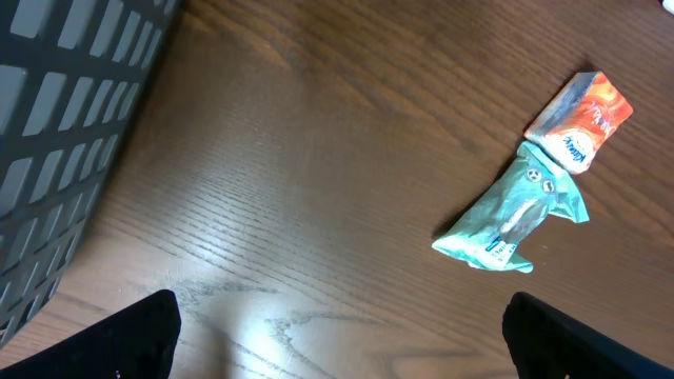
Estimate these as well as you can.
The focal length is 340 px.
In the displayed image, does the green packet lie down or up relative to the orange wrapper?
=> Down
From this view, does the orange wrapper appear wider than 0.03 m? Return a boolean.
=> True
